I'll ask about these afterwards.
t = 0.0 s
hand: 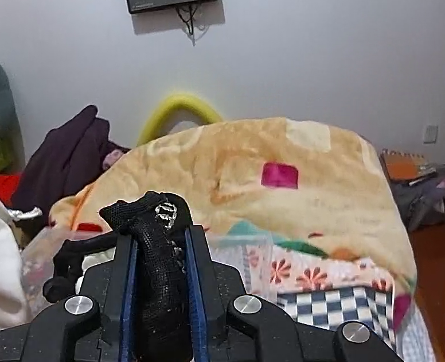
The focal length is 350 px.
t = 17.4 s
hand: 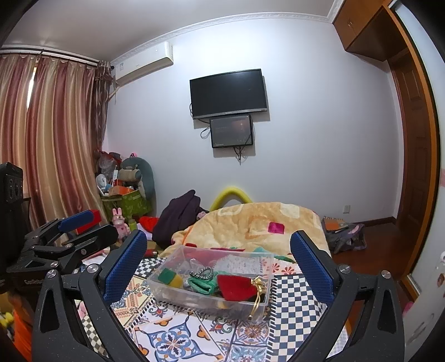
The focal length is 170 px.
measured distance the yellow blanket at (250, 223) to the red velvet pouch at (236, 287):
61.8 cm
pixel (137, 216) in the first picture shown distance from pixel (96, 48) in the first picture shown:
162.1 cm
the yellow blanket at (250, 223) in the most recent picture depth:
88.0 cm
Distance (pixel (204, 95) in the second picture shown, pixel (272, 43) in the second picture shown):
94.9 cm
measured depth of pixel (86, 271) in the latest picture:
6.0 cm
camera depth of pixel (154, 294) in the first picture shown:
9.6 cm
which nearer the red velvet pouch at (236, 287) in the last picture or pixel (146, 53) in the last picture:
the red velvet pouch at (236, 287) in the last picture
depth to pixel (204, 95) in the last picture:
151.3 cm
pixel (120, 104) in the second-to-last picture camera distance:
162.6 cm
